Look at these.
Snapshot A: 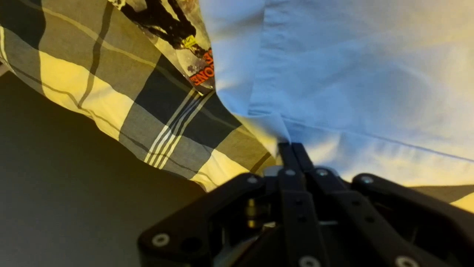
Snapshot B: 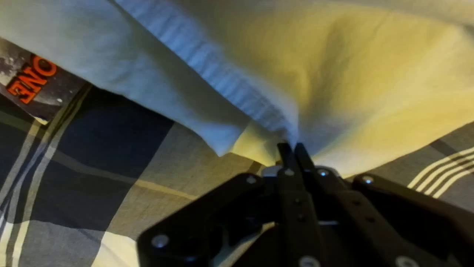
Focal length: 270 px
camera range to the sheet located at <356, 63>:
15.1 cm
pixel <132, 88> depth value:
17.0 cm
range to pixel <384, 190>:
11.2 cm
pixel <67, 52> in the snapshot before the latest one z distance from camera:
39.9 cm
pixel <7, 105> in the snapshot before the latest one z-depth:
132.3 cm
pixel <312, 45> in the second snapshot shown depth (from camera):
15.0 cm
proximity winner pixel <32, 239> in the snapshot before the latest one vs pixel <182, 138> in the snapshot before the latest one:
pixel <182, 138> in the snapshot before the latest one
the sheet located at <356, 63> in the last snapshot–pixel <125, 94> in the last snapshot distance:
13.9 cm
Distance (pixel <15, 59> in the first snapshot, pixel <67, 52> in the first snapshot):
11.8 cm
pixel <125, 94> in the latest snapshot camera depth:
17.2 cm
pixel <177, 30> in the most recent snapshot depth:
14.1 cm
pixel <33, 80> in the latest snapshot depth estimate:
16.7 cm
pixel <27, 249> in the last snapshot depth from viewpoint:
24.9 cm
